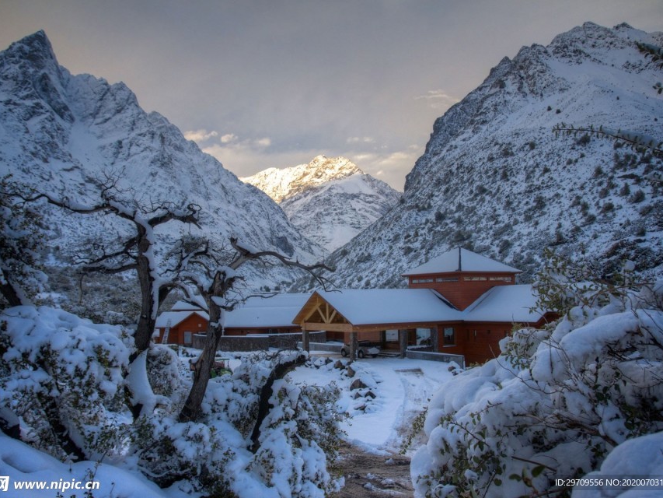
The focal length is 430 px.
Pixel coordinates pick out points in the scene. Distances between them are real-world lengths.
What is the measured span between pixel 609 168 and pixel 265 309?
41.5 m

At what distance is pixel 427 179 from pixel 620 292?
73.4m

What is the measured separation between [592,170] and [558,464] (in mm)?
55805

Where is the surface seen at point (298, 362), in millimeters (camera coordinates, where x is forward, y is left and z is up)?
(10832, 814, -2854)

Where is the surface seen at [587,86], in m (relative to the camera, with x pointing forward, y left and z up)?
(63.73, -37.95, 23.95)

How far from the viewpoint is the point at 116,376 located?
7.15 metres

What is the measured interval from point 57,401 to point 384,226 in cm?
6740

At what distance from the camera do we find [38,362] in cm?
661

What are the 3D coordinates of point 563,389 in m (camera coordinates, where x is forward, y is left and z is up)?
(3.96, -2.14, -1.29)

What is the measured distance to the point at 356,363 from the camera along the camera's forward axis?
25.1 m

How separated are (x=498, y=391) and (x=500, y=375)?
3.67 feet

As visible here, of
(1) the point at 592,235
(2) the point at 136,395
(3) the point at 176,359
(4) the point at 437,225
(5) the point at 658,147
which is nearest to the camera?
(5) the point at 658,147

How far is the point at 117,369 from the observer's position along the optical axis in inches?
284

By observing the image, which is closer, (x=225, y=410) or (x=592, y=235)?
(x=225, y=410)

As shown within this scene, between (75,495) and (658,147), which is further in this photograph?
(75,495)

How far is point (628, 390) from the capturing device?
3.57 m

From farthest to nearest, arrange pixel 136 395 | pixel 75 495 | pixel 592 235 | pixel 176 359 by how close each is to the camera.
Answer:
pixel 592 235 > pixel 176 359 > pixel 136 395 > pixel 75 495

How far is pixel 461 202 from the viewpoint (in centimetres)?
6176

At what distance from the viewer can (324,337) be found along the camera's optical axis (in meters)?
39.8

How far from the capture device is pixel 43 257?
8.27 meters

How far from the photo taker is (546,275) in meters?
5.37

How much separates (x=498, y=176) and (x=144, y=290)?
59677 millimetres

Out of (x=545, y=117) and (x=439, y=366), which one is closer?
(x=439, y=366)
